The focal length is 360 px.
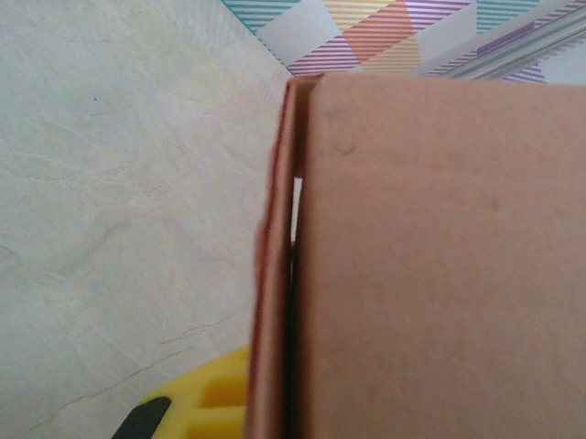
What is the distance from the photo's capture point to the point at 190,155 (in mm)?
224

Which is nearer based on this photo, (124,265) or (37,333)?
(37,333)

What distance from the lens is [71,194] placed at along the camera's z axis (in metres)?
0.144

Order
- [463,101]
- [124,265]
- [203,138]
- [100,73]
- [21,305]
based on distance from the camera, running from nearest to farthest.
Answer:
[463,101] → [21,305] → [124,265] → [100,73] → [203,138]

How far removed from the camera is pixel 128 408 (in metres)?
0.134

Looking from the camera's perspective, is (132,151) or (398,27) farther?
(398,27)

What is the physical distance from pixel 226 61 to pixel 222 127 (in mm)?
86

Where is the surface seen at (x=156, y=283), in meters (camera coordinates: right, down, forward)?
(-0.061, 0.029, 0.166)

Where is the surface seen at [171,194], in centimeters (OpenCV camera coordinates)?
(-6.3, -1.4, 19.6)

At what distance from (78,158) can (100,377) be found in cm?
8.9

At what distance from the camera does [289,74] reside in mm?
483

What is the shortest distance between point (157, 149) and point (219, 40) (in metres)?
0.172

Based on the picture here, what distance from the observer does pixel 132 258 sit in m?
0.159

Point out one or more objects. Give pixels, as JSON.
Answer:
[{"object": "card", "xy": [430, 265]}]

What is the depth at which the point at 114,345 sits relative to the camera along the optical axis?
13.8 cm

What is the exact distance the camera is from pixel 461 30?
54.3 centimetres

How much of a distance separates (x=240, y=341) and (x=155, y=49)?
0.189m

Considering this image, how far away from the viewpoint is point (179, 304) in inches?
6.86
